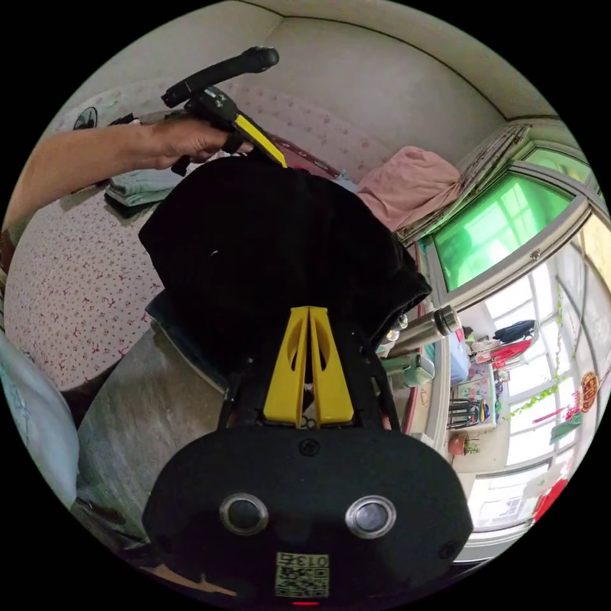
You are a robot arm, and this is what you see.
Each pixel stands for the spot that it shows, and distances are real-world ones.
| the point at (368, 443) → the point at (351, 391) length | 25 mm. |
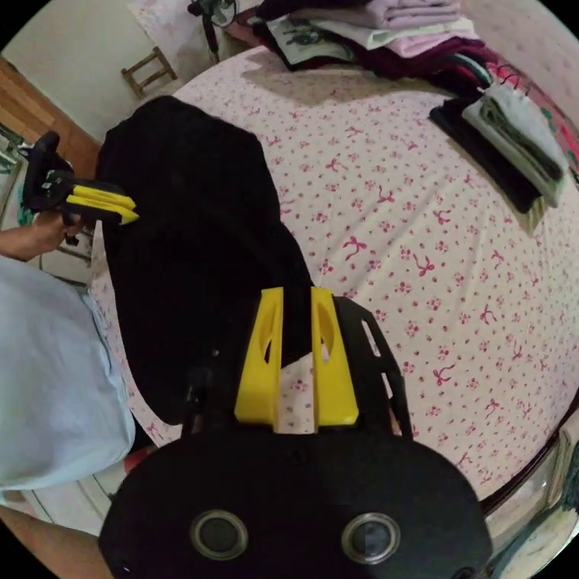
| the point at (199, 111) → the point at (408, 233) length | 489 mm. |
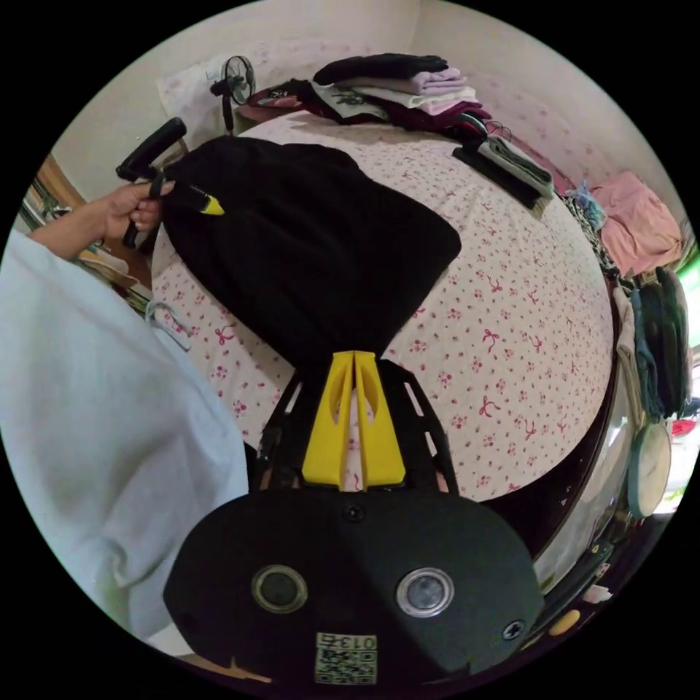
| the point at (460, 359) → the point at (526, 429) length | 163 mm. |
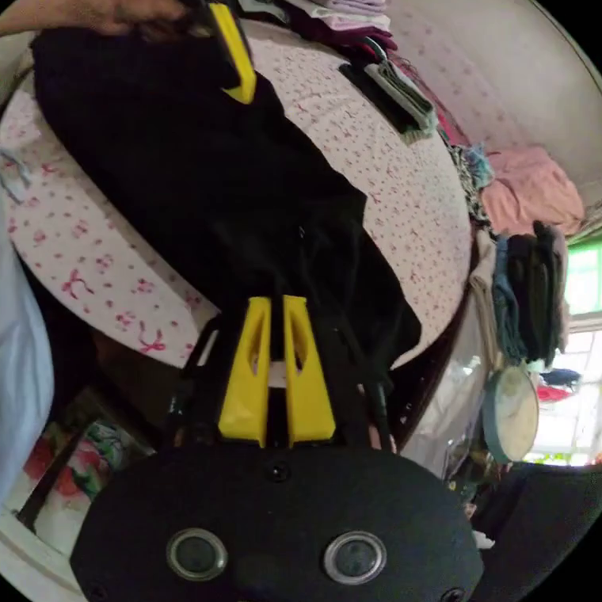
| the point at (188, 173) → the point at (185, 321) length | 163 mm. |
